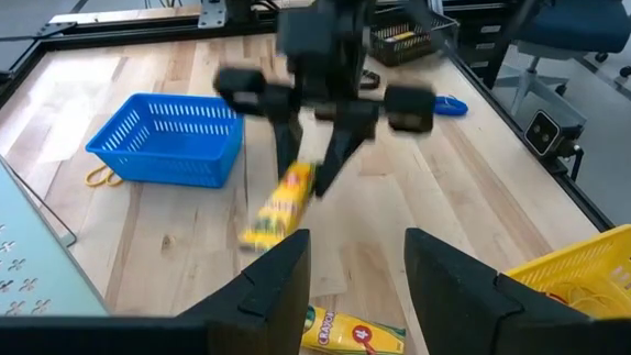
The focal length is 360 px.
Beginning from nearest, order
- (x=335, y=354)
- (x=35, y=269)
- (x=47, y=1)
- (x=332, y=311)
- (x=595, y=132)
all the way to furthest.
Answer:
(x=35, y=269) < (x=335, y=354) < (x=332, y=311) < (x=595, y=132) < (x=47, y=1)

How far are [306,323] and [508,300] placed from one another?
9.46 inches

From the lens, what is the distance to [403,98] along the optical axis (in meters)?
0.267

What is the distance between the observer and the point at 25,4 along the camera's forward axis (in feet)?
9.768

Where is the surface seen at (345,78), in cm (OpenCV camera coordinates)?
(2.4, -7.8, 28.2)

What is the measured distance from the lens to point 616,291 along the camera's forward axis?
0.992 feet

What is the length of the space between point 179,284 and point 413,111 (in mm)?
256

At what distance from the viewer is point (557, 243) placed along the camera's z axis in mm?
348

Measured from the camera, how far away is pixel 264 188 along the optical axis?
1.348 feet

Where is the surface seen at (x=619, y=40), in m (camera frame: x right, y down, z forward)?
(1.165, -0.527, 1.310)

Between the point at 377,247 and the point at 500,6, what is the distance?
65.7cm

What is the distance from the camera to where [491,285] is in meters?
0.068

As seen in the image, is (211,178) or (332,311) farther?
(211,178)

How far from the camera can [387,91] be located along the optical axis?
0.269 m

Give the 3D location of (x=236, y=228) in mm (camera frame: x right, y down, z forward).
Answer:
(-81, 52, 373)

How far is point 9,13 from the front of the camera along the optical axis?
2.858m

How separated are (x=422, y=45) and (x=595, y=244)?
432 mm

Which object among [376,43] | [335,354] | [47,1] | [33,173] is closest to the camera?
[335,354]

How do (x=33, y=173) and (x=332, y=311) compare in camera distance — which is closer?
(x=332, y=311)

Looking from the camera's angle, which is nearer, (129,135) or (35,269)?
(35,269)

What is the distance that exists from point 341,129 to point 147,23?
607 mm

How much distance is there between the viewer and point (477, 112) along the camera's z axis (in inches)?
19.84

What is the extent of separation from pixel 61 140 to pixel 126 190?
0.152m
